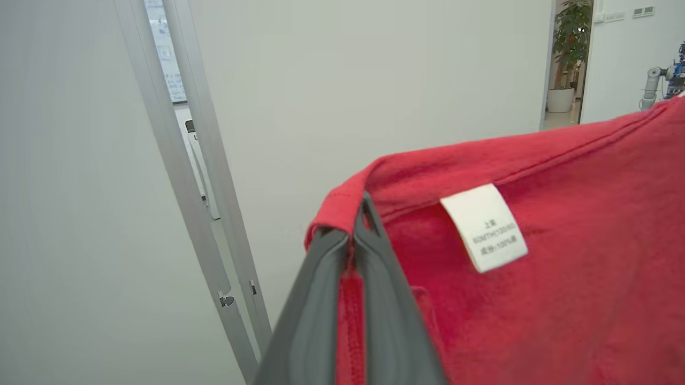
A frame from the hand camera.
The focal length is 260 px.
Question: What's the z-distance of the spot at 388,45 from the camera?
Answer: Depth: 50.5 cm.

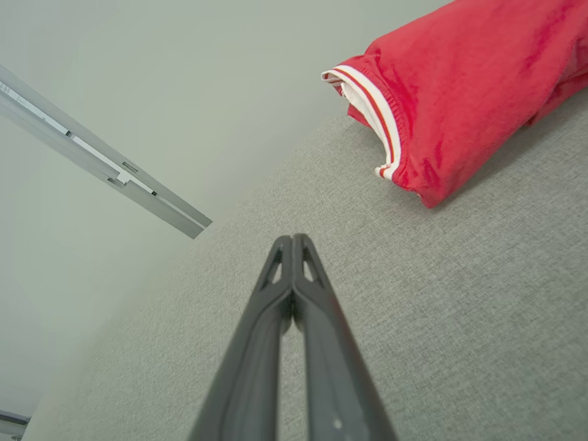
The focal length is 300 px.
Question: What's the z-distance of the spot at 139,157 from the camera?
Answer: Depth: 67.4 cm.

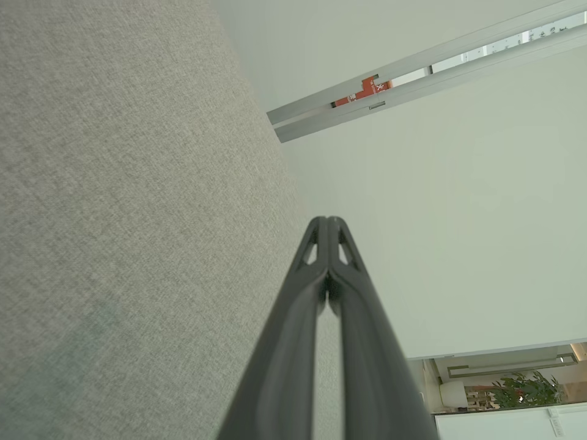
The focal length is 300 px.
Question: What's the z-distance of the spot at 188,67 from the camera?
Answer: Depth: 24.1 cm.

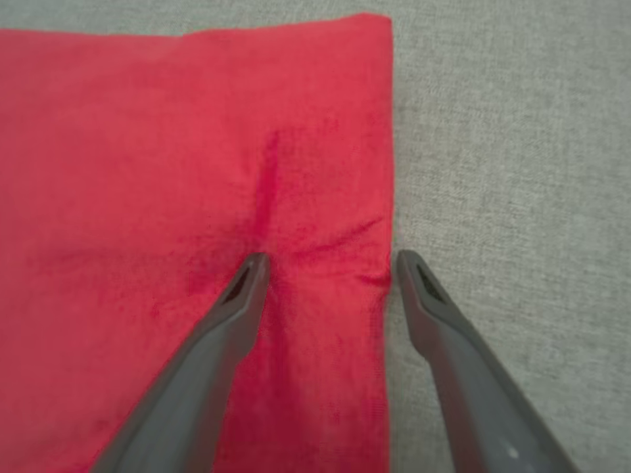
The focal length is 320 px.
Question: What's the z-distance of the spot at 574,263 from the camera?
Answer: Depth: 9.7 cm.

